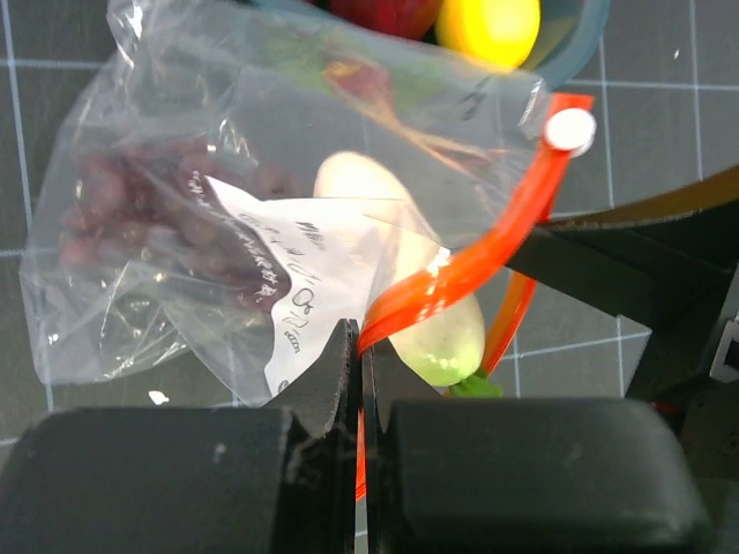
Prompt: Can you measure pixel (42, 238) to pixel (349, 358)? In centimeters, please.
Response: 24.2cm

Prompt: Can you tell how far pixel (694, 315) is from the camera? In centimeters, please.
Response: 15.4cm

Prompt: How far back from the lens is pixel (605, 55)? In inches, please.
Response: 14.8in

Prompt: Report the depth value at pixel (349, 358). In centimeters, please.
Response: 11.1cm

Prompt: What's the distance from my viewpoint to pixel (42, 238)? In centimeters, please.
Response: 26.1cm

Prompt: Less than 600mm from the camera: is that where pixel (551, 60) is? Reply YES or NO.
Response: YES

